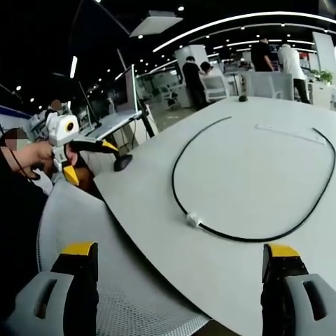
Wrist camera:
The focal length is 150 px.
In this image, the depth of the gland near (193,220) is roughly 0.265 m.
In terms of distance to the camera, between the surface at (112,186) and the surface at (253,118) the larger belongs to the surface at (253,118).
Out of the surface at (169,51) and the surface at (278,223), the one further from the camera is the surface at (169,51).
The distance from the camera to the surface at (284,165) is 0.297 m.
